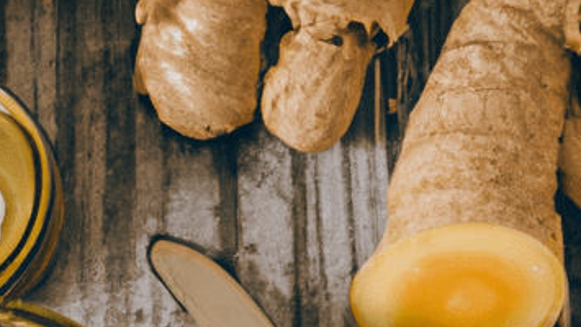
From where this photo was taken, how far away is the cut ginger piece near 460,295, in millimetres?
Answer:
about 243 mm
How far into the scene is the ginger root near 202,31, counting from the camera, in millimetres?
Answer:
about 243 mm
